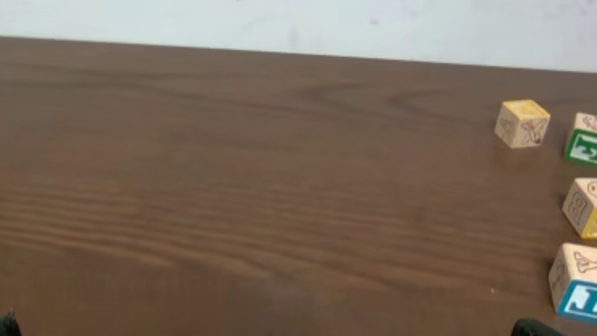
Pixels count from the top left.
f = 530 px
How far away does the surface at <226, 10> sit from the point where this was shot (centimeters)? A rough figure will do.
59 cm.
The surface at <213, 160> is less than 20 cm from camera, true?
No.
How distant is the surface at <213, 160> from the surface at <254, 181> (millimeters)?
45 mm.
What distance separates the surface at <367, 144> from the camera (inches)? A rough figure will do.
18 in.
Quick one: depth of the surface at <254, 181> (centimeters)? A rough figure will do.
41 cm.
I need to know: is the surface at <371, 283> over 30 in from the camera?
No.
